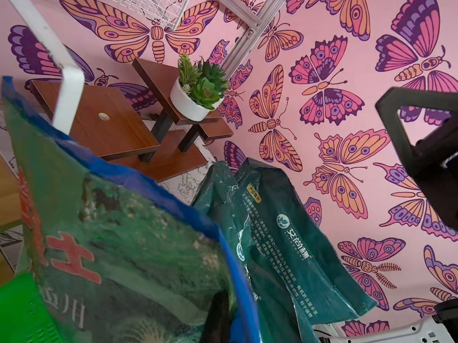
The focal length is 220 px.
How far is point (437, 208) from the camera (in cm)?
16.0
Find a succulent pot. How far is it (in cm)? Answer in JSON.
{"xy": [189, 109], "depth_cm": 39.4}
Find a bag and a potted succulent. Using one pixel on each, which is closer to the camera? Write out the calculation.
Bag: pixel (297, 276), depth ≈ 28.0 cm
Potted succulent: pixel (200, 86), depth ≈ 38.4 cm
Depths: 28.0 < 38.4
Answer: bag
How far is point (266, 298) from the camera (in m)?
0.229
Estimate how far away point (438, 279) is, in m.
0.564
